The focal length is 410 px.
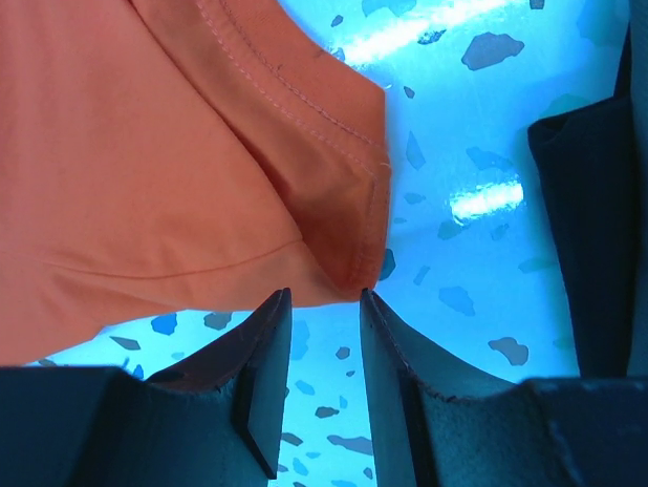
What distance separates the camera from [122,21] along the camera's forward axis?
6.43 inches

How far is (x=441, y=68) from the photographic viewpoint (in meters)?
0.156

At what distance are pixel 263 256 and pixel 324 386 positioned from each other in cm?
8.3

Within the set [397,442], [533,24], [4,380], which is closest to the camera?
[4,380]

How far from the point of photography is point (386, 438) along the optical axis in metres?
0.084

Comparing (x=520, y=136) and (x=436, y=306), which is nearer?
(x=520, y=136)

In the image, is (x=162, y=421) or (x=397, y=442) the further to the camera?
(x=397, y=442)

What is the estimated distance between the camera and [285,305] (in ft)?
0.428

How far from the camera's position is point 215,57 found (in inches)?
6.34

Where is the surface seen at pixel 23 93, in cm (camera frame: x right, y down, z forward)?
(-13.2, -6.6, 18.2)

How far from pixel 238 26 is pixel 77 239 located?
12.4 cm

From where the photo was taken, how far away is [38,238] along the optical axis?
201mm

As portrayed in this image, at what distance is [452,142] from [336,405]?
145 mm

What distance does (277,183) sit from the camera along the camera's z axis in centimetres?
17.2

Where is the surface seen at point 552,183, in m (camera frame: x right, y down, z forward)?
(0.077, -0.020, 0.138)

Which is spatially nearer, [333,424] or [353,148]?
[353,148]

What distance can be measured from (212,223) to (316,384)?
100 mm

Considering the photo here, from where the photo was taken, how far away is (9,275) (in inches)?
8.34

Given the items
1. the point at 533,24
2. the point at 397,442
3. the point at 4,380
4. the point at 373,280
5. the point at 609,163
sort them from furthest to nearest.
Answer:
the point at 373,280 > the point at 533,24 > the point at 609,163 > the point at 397,442 > the point at 4,380

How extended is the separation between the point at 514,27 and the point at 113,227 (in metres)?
0.186

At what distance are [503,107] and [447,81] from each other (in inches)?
0.93

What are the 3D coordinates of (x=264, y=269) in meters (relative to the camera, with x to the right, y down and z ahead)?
(-0.026, 0.011, 0.179)

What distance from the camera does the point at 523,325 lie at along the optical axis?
18.2 centimetres
